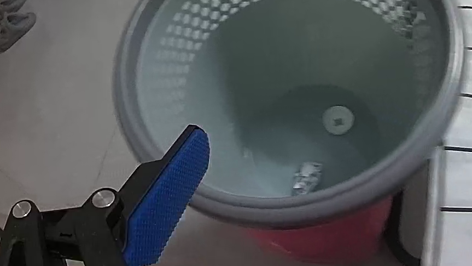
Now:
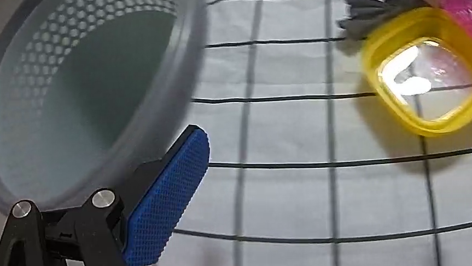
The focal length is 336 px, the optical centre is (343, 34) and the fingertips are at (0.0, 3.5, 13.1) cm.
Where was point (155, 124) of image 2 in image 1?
[450, 114]
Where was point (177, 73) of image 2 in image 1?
[460, 71]
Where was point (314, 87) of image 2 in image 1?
out of view
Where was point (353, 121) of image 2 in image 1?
out of view
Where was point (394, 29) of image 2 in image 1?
out of view
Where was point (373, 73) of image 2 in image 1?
out of view
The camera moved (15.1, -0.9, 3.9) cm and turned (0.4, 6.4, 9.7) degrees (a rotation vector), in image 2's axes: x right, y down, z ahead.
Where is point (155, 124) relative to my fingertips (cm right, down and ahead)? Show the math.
In image 1: (450, 114)
Lens distortion: too large to triangulate
Depth by eye ≈ 15.6 cm
Right of the camera ≈ -10.2 cm
Down from the camera ≈ 4.8 cm
Offset = (right, down, depth) − fingertips = (-10.2, 4.8, 15.6) − (0.0, 3.5, 13.1) = (-10.2, 1.3, 2.5) cm
Would closing now pinch that exact spot? no
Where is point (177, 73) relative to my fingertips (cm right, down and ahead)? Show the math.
In image 1: (460, 71)
Lens distortion: too large to triangulate
Depth by eye ≈ 17.5 cm
Right of the camera ≈ -9.6 cm
Down from the camera ≈ 2.2 cm
Offset = (right, down, depth) − fingertips = (-9.6, 2.2, 17.5) − (0.0, 3.5, 13.1) = (-9.6, -1.3, 4.4) cm
Would closing now pinch that exact spot? no
